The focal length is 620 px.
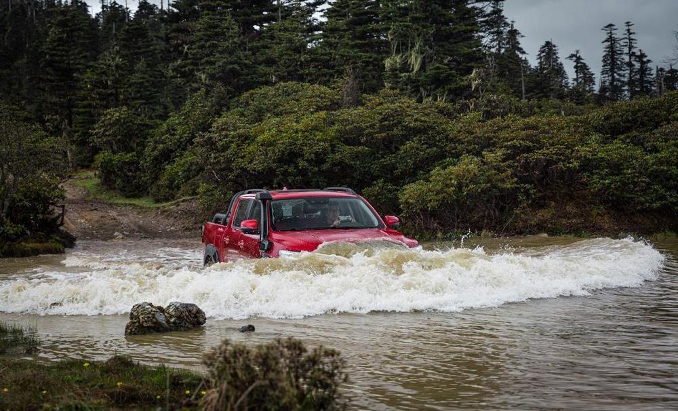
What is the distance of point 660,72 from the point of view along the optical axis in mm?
61562

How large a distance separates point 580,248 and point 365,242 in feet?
26.6

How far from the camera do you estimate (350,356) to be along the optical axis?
5305mm

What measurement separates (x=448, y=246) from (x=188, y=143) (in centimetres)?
2163

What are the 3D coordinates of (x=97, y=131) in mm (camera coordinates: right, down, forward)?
(-15617, -4753, 40281)

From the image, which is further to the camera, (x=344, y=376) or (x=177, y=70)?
(x=177, y=70)

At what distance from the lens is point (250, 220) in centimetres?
925

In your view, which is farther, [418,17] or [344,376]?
[418,17]

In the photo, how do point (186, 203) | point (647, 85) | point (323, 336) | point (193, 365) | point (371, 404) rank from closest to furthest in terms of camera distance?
point (371, 404) < point (193, 365) < point (323, 336) < point (186, 203) < point (647, 85)

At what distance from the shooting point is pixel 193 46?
4156 cm

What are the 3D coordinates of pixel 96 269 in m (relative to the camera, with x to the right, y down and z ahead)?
(-5.92, 1.56, 15.23)

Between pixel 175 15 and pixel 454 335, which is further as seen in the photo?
pixel 175 15

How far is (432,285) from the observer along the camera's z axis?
339 inches

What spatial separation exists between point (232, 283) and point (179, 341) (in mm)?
2191

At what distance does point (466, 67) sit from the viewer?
37094 mm

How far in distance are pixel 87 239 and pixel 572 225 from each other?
18320 millimetres

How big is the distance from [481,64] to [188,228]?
2022 centimetres

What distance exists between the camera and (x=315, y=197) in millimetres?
9750

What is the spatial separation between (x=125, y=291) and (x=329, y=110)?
2188cm

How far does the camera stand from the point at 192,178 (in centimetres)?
3325

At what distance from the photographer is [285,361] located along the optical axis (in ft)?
10.0

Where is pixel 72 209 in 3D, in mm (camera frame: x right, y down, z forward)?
(-13340, 220, 31172)

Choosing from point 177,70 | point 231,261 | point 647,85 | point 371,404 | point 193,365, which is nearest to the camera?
point 371,404
